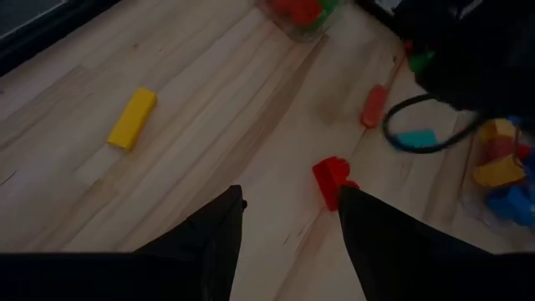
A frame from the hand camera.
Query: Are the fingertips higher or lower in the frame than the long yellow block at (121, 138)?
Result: The fingertips are lower in the frame.
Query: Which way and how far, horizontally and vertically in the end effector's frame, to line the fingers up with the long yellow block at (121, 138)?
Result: It's 0.173 m left and 0.030 m down in the gripper's frame.
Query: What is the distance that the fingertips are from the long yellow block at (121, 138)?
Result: My estimate: 0.255 m.
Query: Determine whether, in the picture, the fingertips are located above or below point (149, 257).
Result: The fingertips appear above point (149, 257) in the picture.
